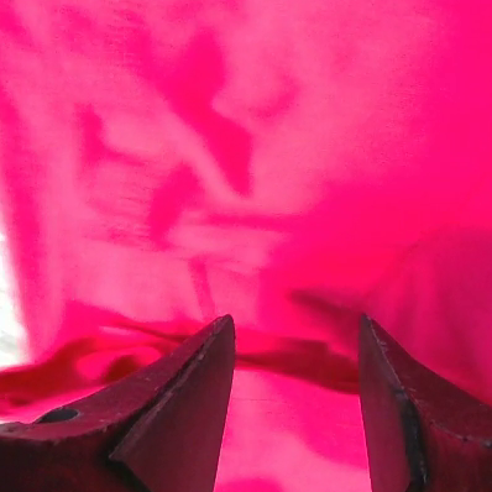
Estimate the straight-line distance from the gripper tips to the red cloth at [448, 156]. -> About 6.8 centimetres.
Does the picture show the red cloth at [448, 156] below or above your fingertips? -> Above.
